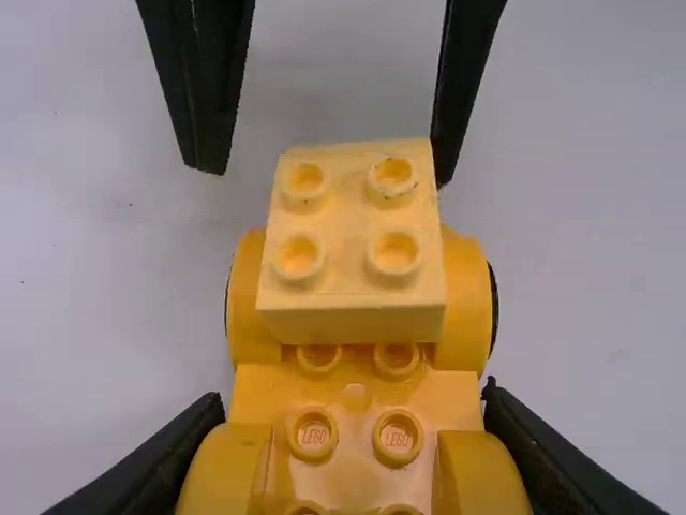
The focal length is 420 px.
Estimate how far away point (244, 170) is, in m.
0.15
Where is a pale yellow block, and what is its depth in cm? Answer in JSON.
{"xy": [351, 273], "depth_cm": 7.2}
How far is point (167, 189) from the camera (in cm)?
14.5
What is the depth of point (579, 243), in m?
0.13
